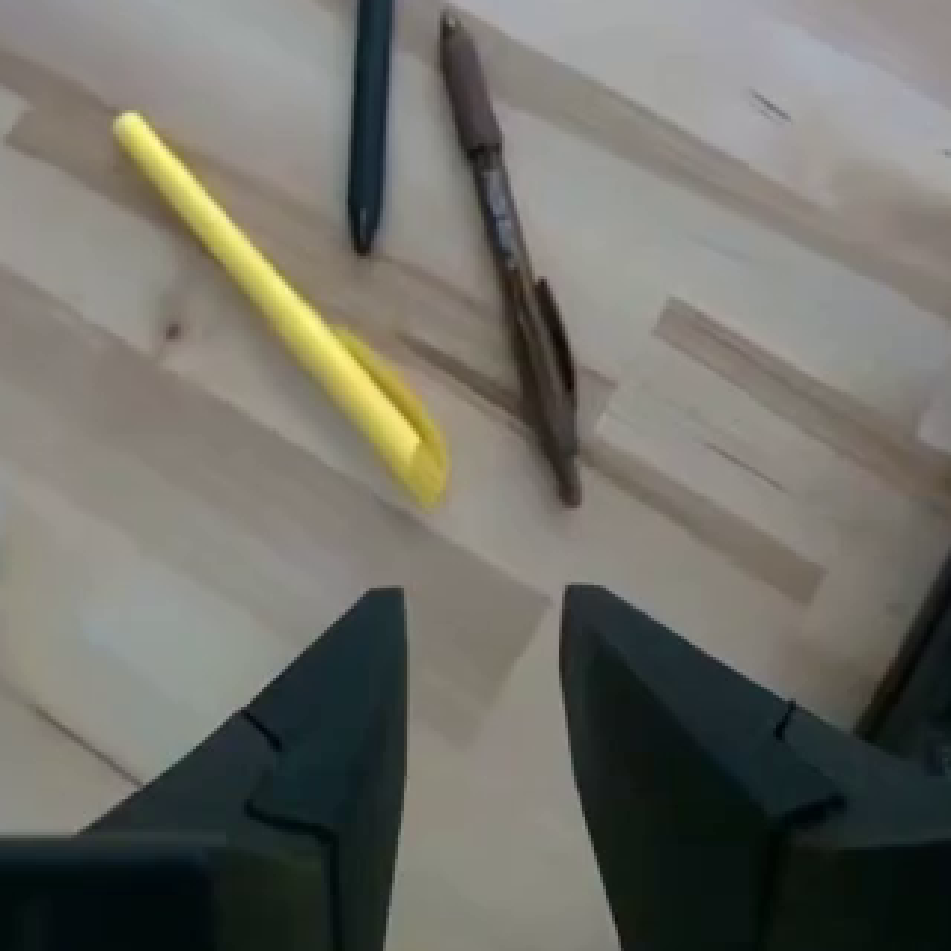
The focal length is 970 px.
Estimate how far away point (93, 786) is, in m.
0.260
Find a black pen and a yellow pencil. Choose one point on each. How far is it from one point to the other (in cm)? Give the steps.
Black pen: at (361, 90), depth ≈ 27.1 cm
Yellow pencil: at (352, 372), depth ≈ 26.1 cm
Offset in the image plane ≈ 8.1 cm
Depth offset = 27.1 − 26.1 = 1.0 cm
Straight-line distance = √(offset in the image plane² + depth offset²) = √(8.1² + 1.0²) = 8.2 cm
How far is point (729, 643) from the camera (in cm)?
25.6
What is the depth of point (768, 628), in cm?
25.6
